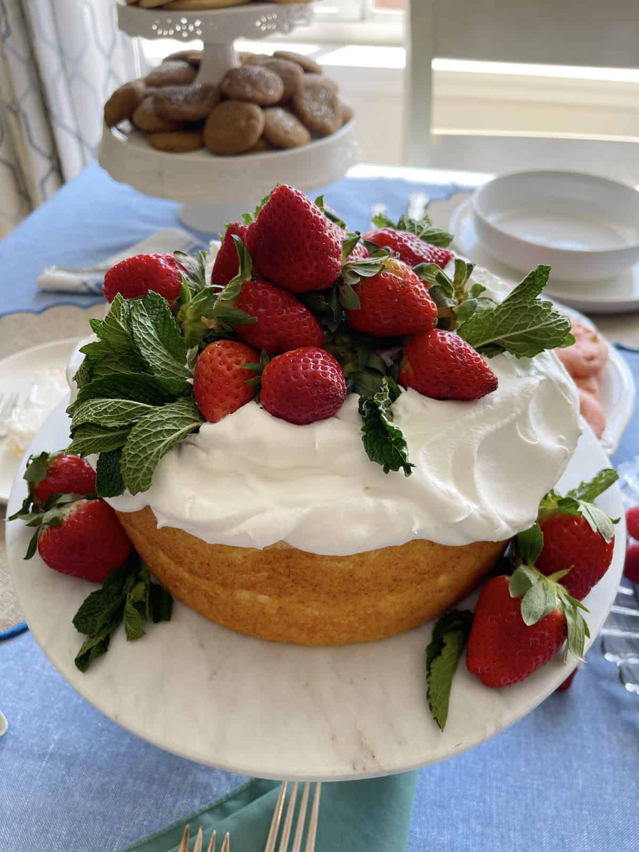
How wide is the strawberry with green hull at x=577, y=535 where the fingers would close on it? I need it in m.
0.034

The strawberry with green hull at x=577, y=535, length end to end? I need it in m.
0.054

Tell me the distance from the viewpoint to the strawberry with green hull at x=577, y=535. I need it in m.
0.535

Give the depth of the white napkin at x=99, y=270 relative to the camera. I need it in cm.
85.4

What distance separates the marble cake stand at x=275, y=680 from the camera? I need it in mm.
523

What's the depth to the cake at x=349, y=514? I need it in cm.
48.6

